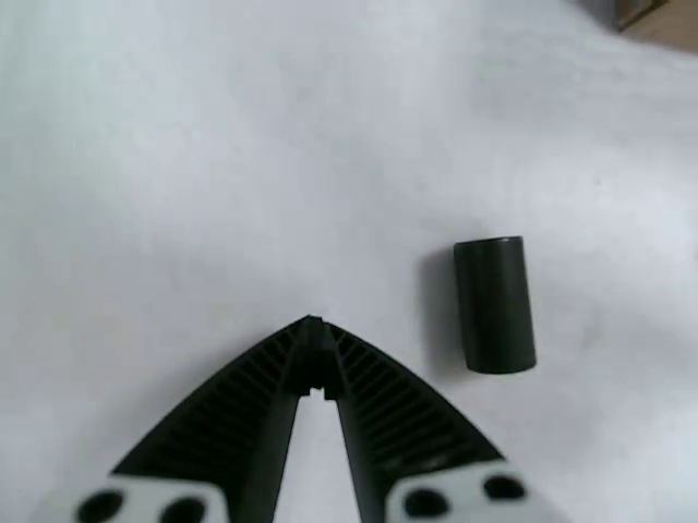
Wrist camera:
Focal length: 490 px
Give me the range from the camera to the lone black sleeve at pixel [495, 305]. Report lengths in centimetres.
12.7
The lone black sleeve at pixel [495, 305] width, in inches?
0.7
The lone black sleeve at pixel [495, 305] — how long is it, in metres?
0.035
